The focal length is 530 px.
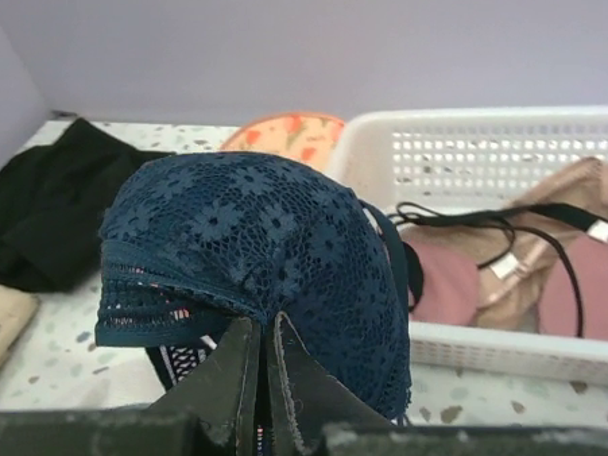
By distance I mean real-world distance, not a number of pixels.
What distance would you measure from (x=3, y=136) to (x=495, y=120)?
749 millimetres

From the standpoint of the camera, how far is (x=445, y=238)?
497mm

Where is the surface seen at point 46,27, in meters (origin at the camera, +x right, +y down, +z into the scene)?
(-0.388, -0.302, 0.788)

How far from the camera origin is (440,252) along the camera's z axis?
0.479 m

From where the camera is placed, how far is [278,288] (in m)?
0.145

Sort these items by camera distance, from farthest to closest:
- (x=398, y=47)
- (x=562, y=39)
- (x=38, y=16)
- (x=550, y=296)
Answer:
(x=38, y=16)
(x=398, y=47)
(x=562, y=39)
(x=550, y=296)

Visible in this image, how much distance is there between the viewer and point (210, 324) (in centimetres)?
13.7

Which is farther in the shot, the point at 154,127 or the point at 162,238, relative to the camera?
the point at 154,127

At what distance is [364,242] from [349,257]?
1.0 centimetres

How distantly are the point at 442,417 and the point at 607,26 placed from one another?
419 millimetres

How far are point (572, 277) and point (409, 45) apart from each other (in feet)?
1.075

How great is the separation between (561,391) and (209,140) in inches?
21.29

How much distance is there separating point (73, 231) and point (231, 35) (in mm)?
320

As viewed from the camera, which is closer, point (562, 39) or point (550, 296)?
point (550, 296)

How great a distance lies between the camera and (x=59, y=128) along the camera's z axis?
863 millimetres

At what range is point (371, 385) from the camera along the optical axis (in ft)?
0.553

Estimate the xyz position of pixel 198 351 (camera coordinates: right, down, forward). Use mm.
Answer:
(-29, 34, 141)

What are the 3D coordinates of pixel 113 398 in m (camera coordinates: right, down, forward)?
(-0.181, 0.162, 0.485)

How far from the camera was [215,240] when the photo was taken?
14.2 centimetres

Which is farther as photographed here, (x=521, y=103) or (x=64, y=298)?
(x=521, y=103)

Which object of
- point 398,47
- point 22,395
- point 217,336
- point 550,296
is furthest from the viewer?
point 398,47

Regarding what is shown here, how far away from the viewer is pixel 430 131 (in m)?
0.544

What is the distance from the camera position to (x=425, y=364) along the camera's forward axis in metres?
0.462
